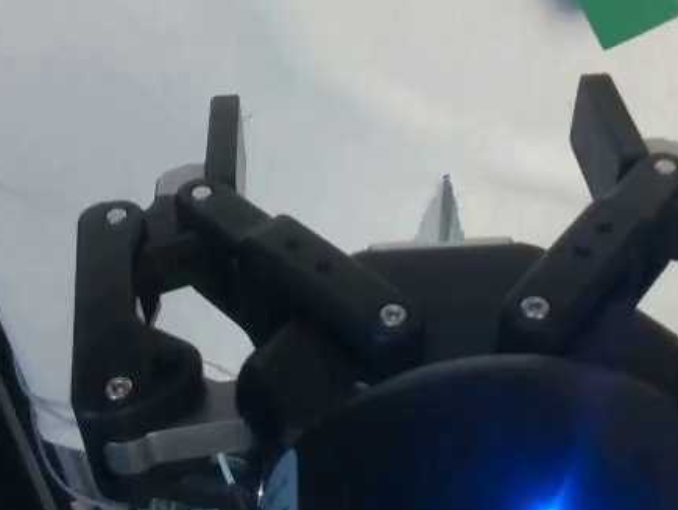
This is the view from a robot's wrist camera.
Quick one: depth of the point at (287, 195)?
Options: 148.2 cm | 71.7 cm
71.7 cm
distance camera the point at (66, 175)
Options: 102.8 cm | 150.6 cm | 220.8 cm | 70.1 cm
70.1 cm
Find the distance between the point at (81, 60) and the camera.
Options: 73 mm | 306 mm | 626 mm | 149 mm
626 mm
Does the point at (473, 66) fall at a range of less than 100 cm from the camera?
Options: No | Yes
Yes
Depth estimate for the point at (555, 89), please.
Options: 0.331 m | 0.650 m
0.650 m
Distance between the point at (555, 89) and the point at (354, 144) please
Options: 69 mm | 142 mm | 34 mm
142 mm
